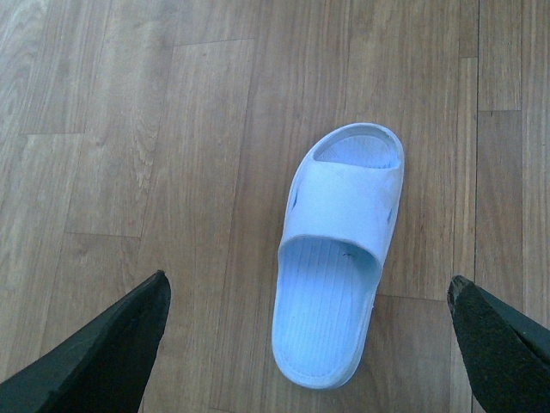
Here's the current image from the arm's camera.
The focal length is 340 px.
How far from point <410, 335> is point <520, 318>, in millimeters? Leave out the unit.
228
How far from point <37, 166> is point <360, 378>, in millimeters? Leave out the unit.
463
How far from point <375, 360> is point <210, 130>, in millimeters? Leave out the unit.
285
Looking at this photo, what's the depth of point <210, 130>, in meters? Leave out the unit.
0.386
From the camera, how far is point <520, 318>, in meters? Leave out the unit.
0.079
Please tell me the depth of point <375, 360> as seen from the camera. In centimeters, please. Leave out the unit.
28.8
